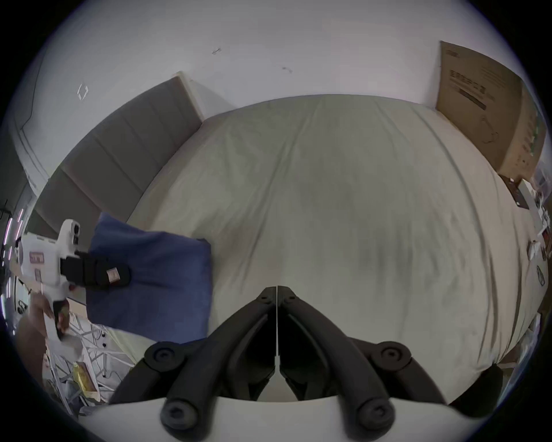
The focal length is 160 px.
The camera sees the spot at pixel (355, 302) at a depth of 187 millimetres.
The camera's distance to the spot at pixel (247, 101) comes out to 776 millimetres.
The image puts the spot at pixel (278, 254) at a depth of 253 millimetres.
